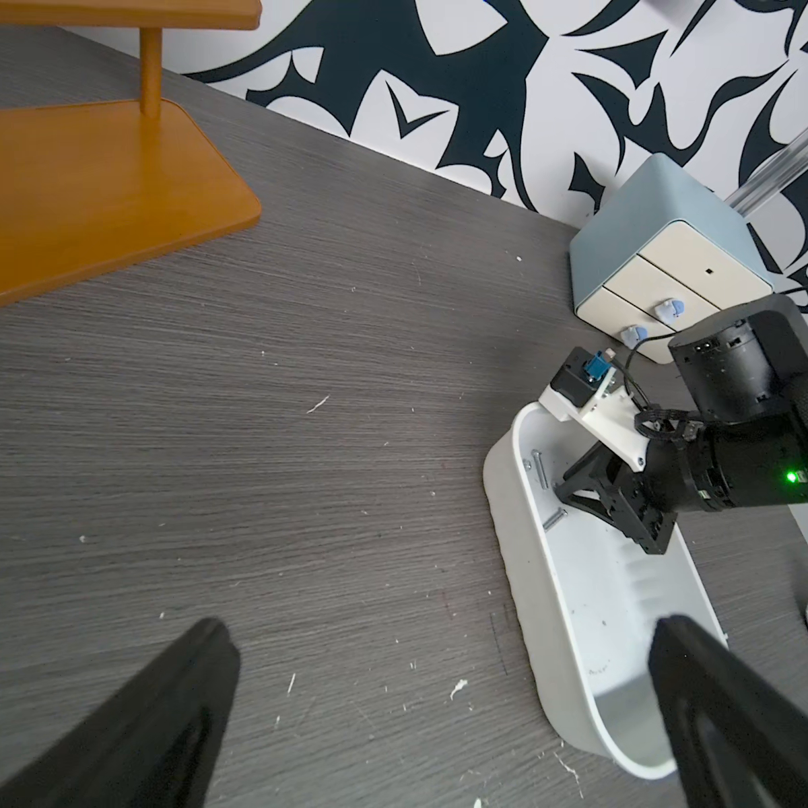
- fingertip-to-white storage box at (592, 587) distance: 13.9 in
